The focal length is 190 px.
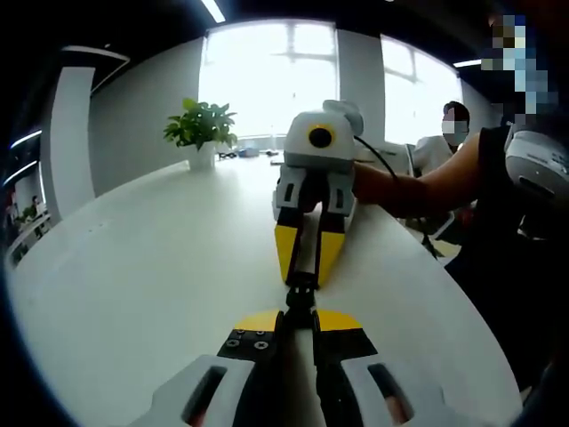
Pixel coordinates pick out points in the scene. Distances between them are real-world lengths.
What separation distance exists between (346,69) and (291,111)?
3.125 feet

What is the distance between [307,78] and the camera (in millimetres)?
1849

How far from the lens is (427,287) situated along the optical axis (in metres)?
0.14

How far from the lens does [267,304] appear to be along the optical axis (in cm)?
14.0

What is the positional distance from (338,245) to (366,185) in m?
0.19

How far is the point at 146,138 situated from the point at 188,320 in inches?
109.93

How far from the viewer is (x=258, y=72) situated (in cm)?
178.4

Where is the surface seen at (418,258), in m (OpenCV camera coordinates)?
(0.149, 0.042, 0.185)

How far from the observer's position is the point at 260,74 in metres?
1.80

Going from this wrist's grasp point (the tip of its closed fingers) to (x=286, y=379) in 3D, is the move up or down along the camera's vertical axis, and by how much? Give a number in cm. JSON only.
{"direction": "down", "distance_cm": 4.3}

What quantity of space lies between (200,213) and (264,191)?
0.16m

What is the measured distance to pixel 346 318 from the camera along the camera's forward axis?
0.298 ft

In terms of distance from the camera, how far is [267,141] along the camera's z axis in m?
2.12

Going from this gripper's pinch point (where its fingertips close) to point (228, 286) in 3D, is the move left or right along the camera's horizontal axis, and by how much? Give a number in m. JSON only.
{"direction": "left", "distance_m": 0.055}

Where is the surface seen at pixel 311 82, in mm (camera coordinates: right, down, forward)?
(235, -1767, 1873)

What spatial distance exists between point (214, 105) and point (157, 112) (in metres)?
1.89

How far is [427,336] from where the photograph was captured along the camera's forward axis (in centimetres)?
9.6

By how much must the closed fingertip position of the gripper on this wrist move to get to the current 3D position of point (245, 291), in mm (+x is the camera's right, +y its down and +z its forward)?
(-38, 8, 28)

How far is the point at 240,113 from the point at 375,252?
2426 mm

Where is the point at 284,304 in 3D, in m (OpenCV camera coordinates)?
(-0.007, 0.065, 0.140)

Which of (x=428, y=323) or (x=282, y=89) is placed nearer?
(x=428, y=323)

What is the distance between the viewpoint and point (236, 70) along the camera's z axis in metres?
1.75

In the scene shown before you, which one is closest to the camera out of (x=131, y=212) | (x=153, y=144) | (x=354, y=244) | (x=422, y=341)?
(x=422, y=341)

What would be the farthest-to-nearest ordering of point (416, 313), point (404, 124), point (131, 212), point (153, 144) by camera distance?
point (404, 124) > point (153, 144) > point (131, 212) > point (416, 313)

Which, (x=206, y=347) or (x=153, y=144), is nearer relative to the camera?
(x=206, y=347)

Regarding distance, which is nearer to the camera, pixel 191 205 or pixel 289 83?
pixel 191 205

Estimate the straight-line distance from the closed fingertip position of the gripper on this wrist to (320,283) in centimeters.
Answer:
4.1
